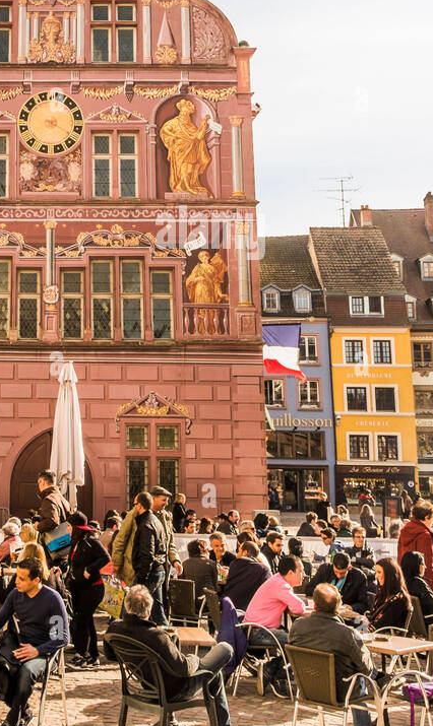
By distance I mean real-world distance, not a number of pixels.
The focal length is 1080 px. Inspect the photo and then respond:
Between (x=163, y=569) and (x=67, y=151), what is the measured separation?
685 inches

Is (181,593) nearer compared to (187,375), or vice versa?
(181,593)

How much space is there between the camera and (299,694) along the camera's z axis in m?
8.90

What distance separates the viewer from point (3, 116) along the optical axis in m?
27.5

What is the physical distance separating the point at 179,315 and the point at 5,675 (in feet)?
59.5

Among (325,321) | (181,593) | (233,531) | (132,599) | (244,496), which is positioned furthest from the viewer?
(325,321)

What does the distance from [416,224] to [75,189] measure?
2450cm

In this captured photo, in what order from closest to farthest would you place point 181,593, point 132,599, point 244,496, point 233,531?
point 132,599 → point 181,593 → point 233,531 → point 244,496

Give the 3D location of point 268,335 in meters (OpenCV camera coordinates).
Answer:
(1.67, -0.89, 34.36)

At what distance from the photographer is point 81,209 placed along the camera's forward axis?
2725cm

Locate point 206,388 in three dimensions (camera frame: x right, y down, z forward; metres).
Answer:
(-0.24, 0.62, 27.02)

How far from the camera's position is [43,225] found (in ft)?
89.3

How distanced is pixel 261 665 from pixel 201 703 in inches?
125

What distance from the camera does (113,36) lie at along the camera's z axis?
2798 centimetres

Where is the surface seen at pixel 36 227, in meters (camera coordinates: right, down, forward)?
(-4.59, -3.44, 27.23)

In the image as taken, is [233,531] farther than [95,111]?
No

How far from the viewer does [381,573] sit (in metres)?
10.3

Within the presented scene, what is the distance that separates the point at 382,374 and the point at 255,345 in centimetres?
1563

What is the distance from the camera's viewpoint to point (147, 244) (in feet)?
89.3

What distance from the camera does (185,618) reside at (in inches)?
529

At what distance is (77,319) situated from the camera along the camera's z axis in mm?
27212

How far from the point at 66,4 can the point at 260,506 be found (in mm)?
14013
